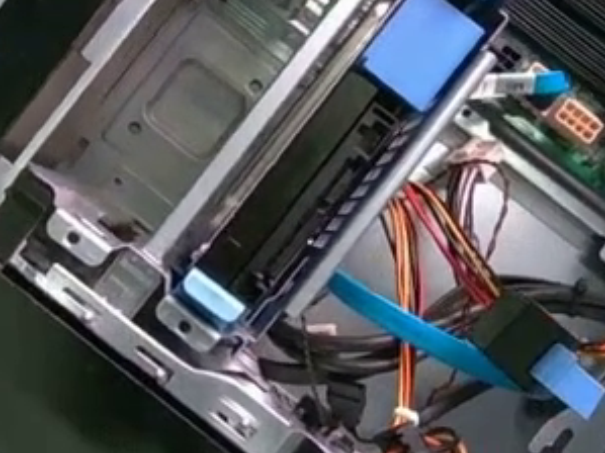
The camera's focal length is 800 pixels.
- Report the depth value at the disk at [308, 211].
- 212 mm
- How far does the camera sit from pixel [81, 53]?
- 190 mm
- Estimate, in the real 3D scene, the distance from the disk at [308, 211] to pixel [81, 53].
- 71 mm
- Distance of pixel [148, 55] from the lens?
- 355 mm
